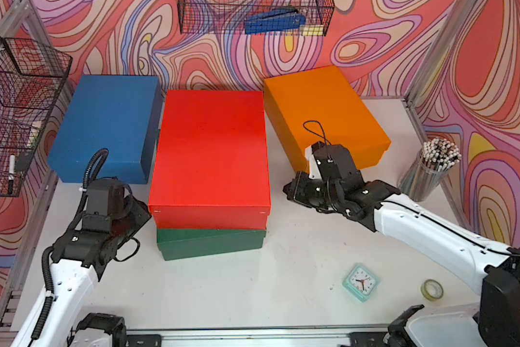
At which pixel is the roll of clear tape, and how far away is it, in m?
(431, 291), 0.831 m
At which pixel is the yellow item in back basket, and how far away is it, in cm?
(308, 30), 85.9 cm
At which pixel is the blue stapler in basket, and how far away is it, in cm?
(283, 18), 87.8 cm
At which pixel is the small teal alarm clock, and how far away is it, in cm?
(359, 281), 82.5 cm
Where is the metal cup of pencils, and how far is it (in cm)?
(437, 155), 85.5 cm
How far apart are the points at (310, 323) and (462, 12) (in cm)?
91.6
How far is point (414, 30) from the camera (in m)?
1.075
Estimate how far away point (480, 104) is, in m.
0.932
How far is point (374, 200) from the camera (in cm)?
60.0
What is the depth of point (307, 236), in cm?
92.2
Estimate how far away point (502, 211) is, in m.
0.861
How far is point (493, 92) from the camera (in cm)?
89.1
